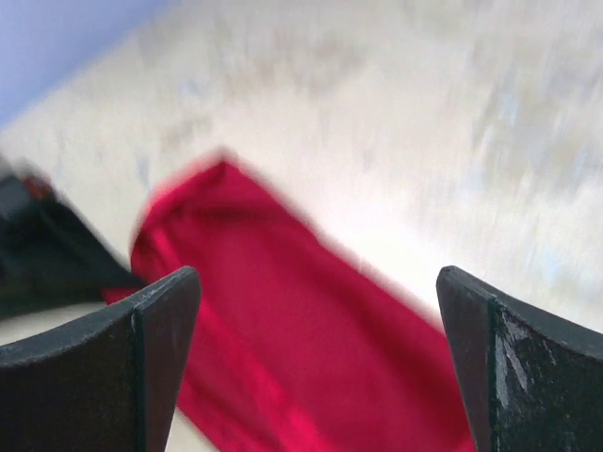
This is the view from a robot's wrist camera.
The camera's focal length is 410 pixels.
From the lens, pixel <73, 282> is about 22.7 centimetres away.
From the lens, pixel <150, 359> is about 10.8 centimetres away.
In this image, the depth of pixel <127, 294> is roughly 25.7 centimetres.
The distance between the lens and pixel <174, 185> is 30.0 centimetres.
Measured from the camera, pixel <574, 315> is 19.5 centimetres away.
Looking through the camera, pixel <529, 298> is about 20.8 centimetres away.
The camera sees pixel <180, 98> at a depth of 44.8 centimetres.
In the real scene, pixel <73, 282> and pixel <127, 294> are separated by 3.6 centimetres, point to point.
